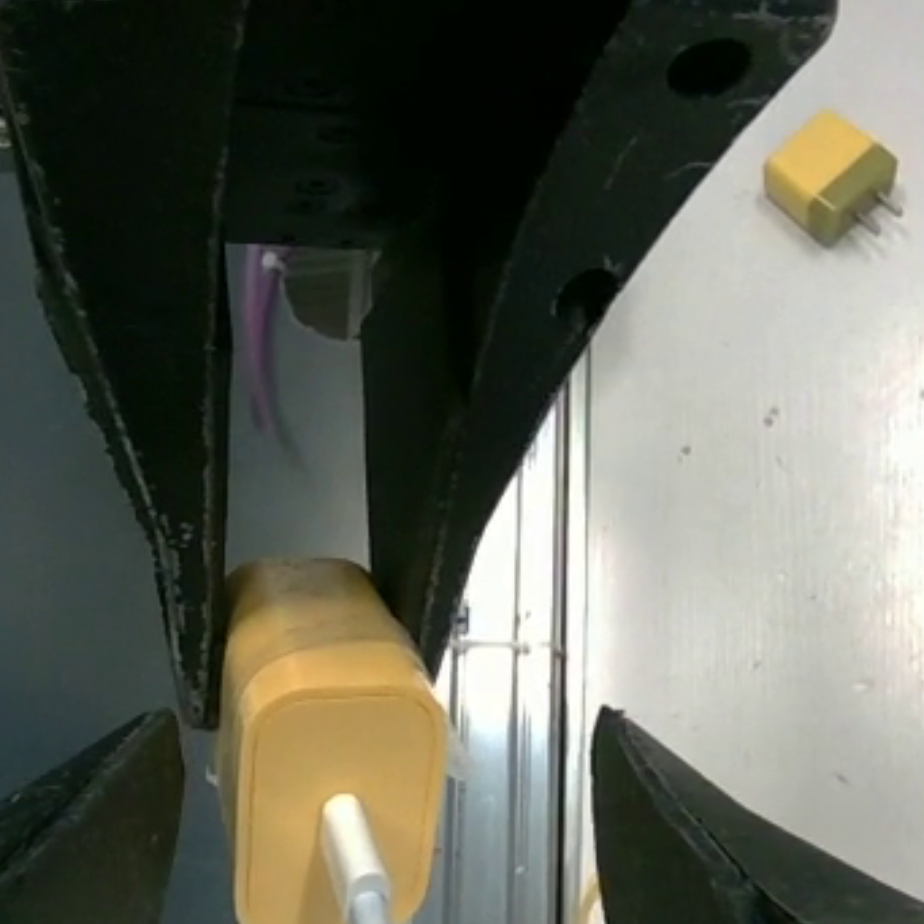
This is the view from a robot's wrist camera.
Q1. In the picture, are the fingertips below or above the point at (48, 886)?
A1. above

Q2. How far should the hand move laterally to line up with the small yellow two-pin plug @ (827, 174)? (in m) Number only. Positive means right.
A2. 0.185

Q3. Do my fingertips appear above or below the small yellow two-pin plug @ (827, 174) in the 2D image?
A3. below

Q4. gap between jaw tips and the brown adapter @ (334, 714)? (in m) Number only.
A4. 0.032

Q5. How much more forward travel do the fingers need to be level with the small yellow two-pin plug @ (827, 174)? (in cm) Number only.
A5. 37.1

